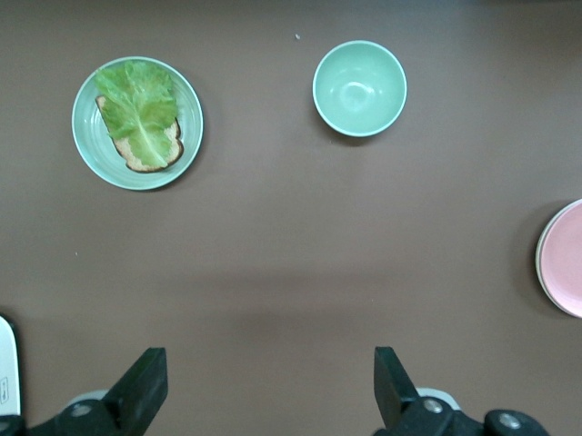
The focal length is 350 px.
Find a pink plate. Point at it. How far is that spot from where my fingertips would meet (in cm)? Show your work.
Where the fingertips would meet: at (271, 354), depth ≈ 16.4 cm
Pink plate: at (558, 256), depth ≈ 55.6 cm
Ahead = object depth - fingertip depth = 55.6 - 16.4 = 39.2 cm
Right of the fingertips ≈ 43.2 cm
Down from the fingertips ≈ -0.7 cm
Straight-line distance = √(ahead² + right² + down²) = √(39.2² + 43.2² + (-0.7)²) = 58.3 cm
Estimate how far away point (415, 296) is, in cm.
57.1
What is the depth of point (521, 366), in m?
0.58
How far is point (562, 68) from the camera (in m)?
0.55
